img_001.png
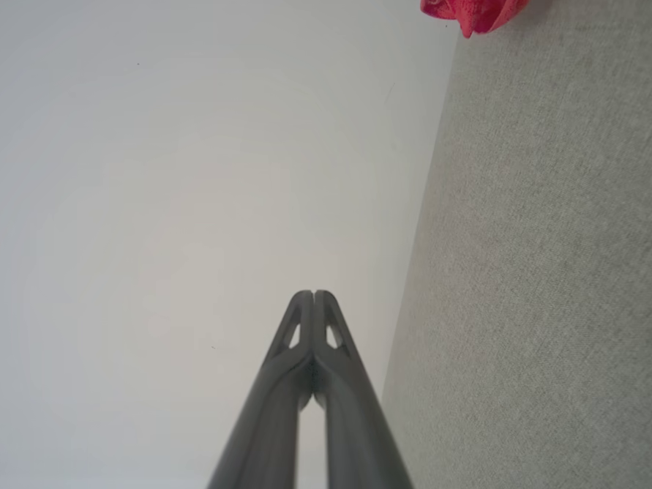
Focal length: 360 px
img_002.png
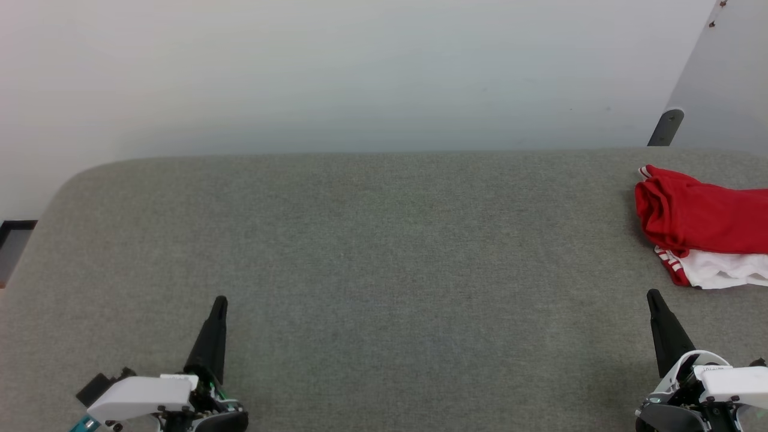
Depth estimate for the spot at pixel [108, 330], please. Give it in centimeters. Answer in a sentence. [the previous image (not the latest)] From the lens, the spot at pixel [108, 330] is about 52.8cm away.
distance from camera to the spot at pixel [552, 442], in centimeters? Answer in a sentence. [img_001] In camera coordinates, the spot at pixel [552, 442] has a depth of 16.8cm.
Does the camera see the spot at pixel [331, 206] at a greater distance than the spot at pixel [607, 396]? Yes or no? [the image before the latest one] yes
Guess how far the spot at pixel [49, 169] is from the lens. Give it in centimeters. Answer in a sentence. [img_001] The z-distance from the camera to the spot at pixel [49, 169] is 44.3cm.
